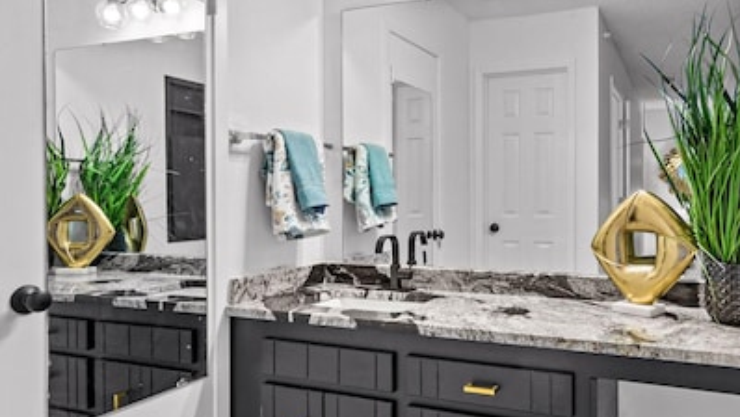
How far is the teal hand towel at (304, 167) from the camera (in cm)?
233.4
